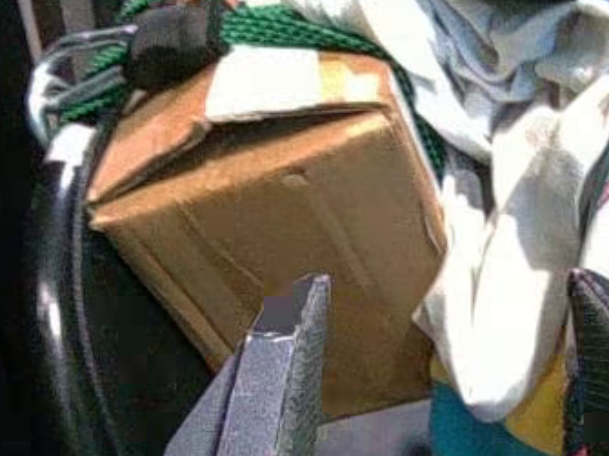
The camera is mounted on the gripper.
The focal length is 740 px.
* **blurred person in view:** false
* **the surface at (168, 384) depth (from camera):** 268 mm
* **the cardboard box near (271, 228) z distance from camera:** 246 mm
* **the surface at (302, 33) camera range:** 257 mm
